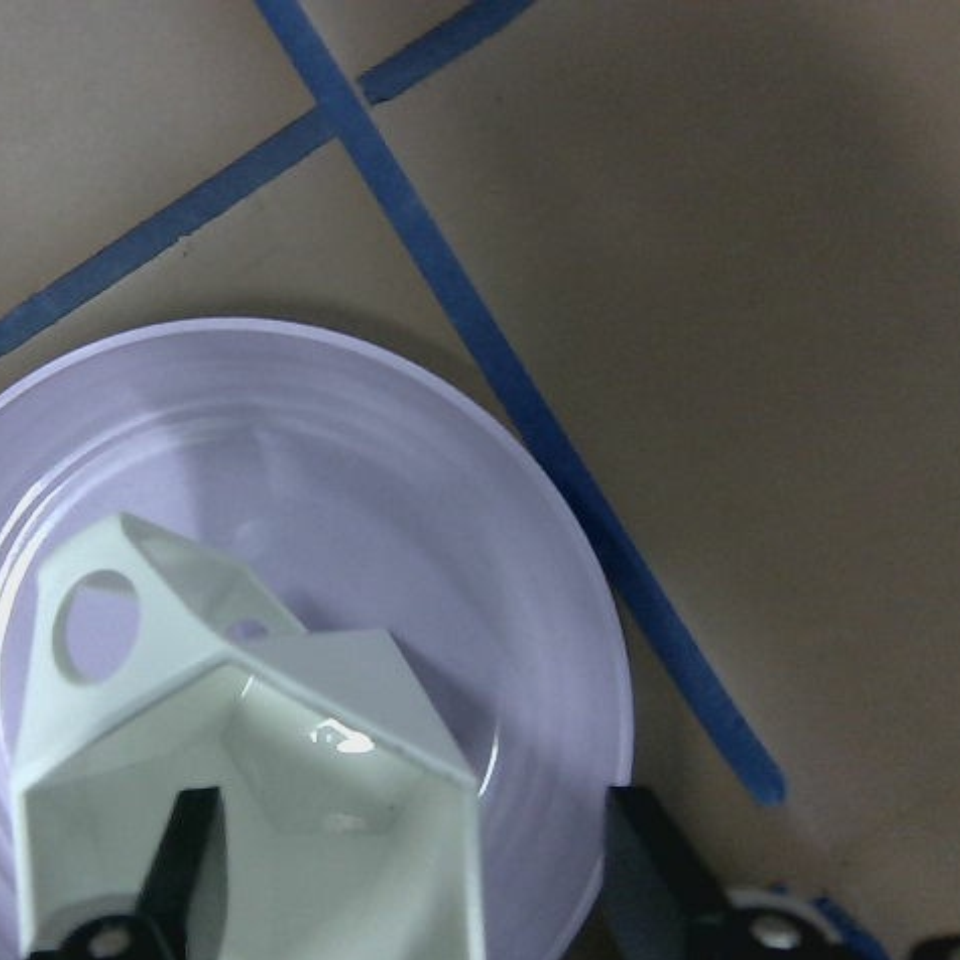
Question: What is the lateral distance, with direction, from the gripper tips to the plate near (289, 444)? Round it.
Answer: left: 3cm

Question: My hand camera: how far up or down to the plate from my aim? Round it.
Answer: up: 6cm

Question: What is the forward (approach-axis) distance from the jaw tips to the plate? Round it.
Answer: 9cm

